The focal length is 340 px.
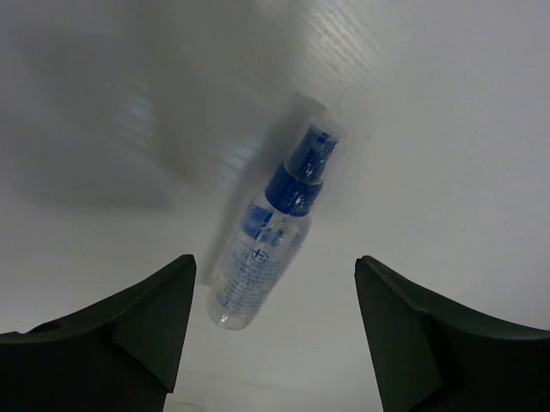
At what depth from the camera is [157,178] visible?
157 millimetres

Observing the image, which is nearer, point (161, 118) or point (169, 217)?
point (161, 118)

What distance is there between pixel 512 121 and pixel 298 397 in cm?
33.3

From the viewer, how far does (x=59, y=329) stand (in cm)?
6.8

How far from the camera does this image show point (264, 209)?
0.526 feet

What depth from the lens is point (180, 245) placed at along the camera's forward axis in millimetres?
187

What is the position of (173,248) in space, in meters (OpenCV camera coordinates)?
(-0.060, 0.021, 0.188)

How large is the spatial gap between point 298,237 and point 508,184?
12.6cm

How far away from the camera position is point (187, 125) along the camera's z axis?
0.142 m

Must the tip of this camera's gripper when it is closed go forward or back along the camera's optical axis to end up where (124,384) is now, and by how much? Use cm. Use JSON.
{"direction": "back", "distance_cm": 7.0}

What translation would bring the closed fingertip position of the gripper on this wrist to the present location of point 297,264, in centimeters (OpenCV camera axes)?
(1.3, 1.3, 6.4)

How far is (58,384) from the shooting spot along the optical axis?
0.057 m

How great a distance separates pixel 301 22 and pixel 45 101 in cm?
10.1

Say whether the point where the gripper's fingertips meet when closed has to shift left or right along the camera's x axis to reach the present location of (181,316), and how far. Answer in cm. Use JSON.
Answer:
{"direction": "left", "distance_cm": 3.4}

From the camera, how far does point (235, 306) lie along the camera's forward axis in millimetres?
201

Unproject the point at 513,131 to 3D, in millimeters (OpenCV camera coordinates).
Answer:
(118, -40, 170)

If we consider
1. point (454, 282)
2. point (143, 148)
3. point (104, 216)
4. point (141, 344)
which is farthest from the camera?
point (454, 282)

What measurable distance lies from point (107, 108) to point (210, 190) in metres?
0.056

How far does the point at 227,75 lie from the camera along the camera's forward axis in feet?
0.431

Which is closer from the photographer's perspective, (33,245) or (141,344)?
(141,344)

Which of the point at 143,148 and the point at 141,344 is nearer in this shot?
the point at 141,344

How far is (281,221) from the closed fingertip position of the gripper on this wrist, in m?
0.021

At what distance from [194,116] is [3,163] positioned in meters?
0.083

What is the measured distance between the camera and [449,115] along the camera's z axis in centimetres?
15.8

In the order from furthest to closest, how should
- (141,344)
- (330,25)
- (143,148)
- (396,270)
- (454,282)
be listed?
1. (454,282)
2. (396,270)
3. (143,148)
4. (330,25)
5. (141,344)

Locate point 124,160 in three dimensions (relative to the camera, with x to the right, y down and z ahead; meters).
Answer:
(-0.069, -0.022, 0.148)

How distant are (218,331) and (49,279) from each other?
11.8 centimetres
